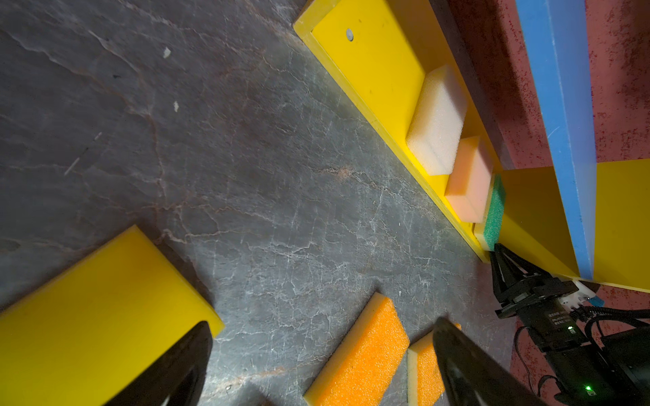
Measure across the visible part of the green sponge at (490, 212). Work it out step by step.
True size ≈ 13.3 cm
Edges: (482, 248), (499, 175)
Size in pixels = √((499 − 482)² + (248 − 175)²) = 75 px
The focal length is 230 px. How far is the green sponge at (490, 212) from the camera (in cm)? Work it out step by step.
Depth = focal length × true size ÷ size in pixels = 230 × 13.3 ÷ 75 = 40.8 cm
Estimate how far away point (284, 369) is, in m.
0.186
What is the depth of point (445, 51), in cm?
33.0
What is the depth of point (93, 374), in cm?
9.8
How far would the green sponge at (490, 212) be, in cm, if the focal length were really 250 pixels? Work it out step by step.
Depth = focal length × true size ÷ size in pixels = 250 × 13.3 ÷ 75 = 44.3 cm
